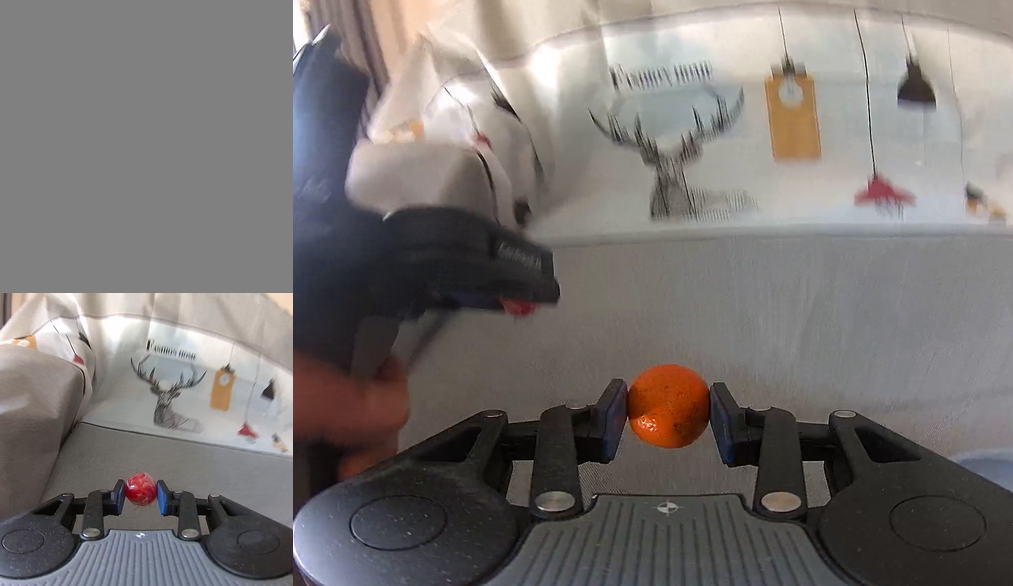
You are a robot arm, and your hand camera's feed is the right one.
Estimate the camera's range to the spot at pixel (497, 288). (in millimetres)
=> Around 142 mm
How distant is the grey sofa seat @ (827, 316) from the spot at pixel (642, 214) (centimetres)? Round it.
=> Around 24 cm
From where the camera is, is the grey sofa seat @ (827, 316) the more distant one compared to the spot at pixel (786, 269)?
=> No
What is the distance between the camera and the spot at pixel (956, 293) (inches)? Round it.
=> Around 10 in
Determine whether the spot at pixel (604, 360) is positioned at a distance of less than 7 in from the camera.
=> No
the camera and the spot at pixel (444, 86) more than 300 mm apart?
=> Yes
